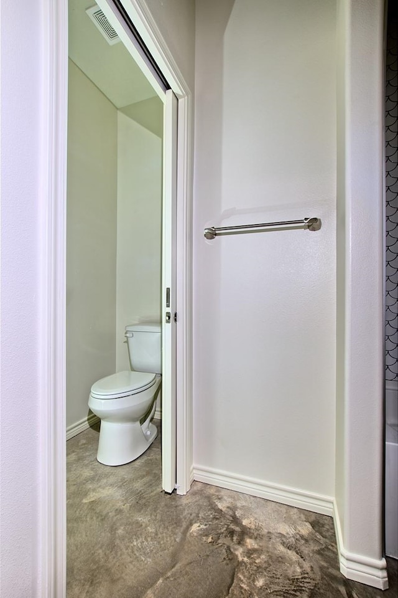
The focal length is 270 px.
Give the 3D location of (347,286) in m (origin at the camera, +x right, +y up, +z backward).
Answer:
(0.55, 0.05, -1.01)

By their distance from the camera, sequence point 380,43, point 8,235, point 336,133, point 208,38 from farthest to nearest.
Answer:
1. point 208,38
2. point 336,133
3. point 380,43
4. point 8,235

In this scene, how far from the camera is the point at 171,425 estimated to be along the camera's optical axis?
1.38 metres

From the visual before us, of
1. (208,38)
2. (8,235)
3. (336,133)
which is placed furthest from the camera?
(208,38)

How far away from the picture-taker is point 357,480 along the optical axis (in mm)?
974

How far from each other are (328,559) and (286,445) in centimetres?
41

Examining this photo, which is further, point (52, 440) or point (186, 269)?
point (186, 269)

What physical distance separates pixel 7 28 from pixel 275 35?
1.37m

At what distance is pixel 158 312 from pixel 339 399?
3.37 ft

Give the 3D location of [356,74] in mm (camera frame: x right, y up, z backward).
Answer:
(570, 813, -982)

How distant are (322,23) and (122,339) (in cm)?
193

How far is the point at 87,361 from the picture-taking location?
55.6 inches

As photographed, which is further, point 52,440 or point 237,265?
point 237,265

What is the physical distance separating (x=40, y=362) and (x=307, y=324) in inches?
44.6

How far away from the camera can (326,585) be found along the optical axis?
0.95 meters

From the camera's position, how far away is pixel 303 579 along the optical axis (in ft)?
3.19

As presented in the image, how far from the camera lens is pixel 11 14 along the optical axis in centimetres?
55

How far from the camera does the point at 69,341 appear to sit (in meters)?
1.19

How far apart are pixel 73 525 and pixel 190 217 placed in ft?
4.90

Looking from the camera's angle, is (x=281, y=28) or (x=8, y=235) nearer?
(x=8, y=235)

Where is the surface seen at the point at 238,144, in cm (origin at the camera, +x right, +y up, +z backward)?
(21, 82, -144)

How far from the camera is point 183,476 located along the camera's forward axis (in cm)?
138

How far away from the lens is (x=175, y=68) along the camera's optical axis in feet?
4.13
